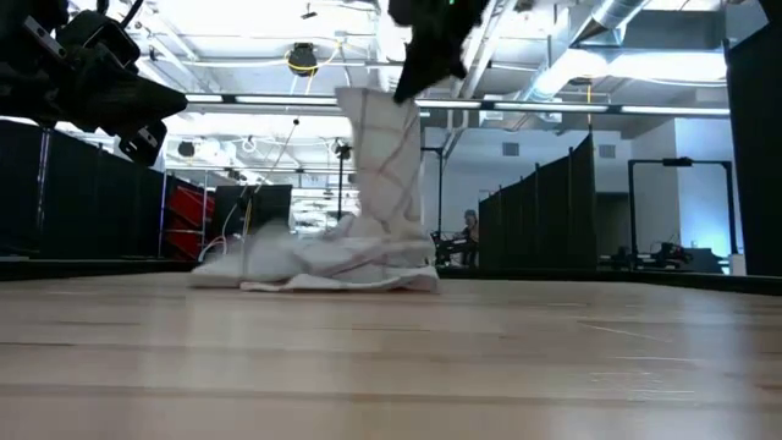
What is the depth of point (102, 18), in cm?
37.7
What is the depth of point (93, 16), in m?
0.378
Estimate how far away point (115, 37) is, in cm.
39.3
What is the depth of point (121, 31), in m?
0.397
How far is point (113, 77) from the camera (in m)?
0.360
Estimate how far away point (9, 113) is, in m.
0.374
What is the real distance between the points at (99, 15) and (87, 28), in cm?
1.9
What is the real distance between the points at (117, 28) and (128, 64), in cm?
3.6
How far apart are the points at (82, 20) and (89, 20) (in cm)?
0.7
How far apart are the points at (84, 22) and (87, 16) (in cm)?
0.8
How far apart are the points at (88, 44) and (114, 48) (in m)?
0.025
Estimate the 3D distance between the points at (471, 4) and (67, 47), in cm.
41.0
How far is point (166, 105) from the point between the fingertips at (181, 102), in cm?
1.3
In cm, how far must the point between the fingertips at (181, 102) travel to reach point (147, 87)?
3.0
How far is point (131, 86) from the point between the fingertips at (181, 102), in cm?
4.3
